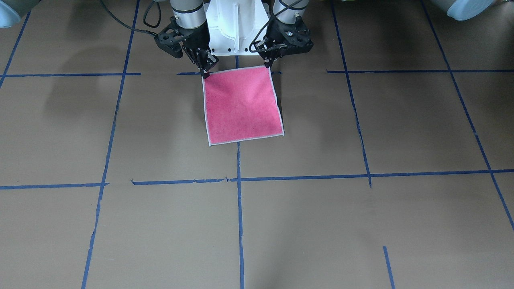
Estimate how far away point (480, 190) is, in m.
0.85
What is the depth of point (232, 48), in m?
1.02
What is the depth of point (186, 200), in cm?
80.4
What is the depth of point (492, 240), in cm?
78.9
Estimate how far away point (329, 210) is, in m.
0.81
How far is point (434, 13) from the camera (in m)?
1.15
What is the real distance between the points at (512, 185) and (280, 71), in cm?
82.3
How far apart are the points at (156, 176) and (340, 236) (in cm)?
55.9
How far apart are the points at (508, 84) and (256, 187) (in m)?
1.02
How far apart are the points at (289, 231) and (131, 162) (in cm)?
51.3
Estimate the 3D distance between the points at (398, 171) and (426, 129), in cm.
19.9
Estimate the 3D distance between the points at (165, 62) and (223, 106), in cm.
29.4
